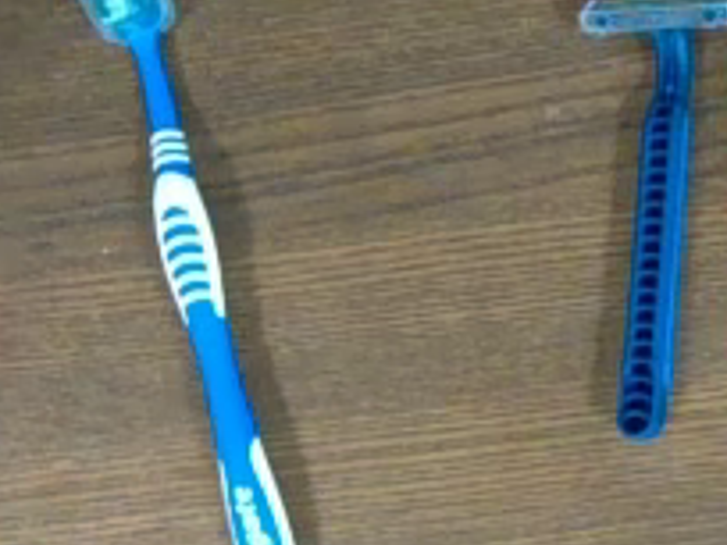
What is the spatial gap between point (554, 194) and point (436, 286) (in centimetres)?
3.9

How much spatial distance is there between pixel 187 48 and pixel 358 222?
0.066 m

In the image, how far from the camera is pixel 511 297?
0.298 meters

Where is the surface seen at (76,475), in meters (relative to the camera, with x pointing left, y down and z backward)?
(0.068, 0.050, -0.312)

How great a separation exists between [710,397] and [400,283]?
8.5 cm

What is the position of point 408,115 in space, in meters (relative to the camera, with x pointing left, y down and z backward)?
(-0.013, -0.041, -0.308)

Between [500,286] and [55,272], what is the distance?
0.372ft

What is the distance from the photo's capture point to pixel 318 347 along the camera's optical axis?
12.02 inches

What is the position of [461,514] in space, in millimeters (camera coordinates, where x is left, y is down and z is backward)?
(-26, 60, -295)

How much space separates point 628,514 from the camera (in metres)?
0.288

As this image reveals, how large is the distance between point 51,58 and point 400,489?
0.146 m

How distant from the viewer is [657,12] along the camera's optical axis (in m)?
0.288

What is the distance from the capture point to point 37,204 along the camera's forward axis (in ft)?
1.056

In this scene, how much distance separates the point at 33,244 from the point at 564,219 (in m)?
0.136

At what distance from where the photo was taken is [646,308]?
28.4cm

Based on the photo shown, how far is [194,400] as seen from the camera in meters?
0.309

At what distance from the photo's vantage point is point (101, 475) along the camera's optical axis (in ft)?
1.021

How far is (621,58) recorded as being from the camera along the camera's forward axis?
0.300m
